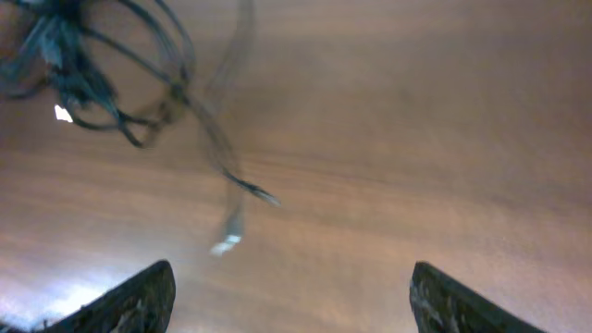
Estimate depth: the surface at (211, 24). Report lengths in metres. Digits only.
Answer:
0.618
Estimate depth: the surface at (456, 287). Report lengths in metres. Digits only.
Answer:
0.073
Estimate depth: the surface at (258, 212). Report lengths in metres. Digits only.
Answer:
0.464
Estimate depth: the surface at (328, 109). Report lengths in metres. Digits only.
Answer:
0.488
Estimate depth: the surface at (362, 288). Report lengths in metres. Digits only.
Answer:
0.394
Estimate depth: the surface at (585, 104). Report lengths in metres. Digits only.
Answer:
0.393
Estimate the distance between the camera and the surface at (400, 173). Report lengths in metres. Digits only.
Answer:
0.427
